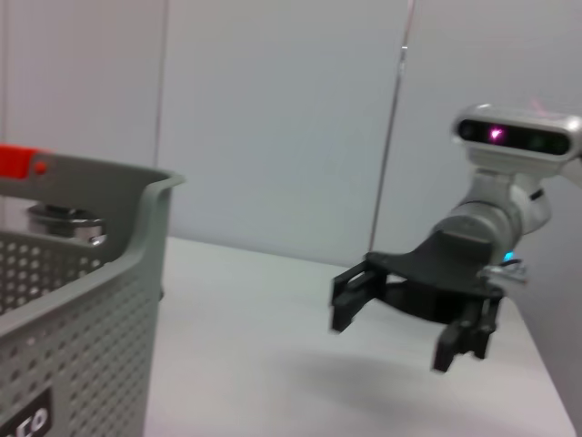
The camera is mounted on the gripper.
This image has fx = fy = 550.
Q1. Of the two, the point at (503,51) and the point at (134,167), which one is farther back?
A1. The point at (503,51).

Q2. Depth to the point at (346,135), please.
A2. 88.8 centimeters.

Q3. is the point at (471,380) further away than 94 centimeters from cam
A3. Nope.

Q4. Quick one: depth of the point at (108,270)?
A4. 27.2 centimeters.

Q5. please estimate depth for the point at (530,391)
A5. 55.1 centimeters.

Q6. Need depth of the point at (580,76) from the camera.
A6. 78.5 centimeters.

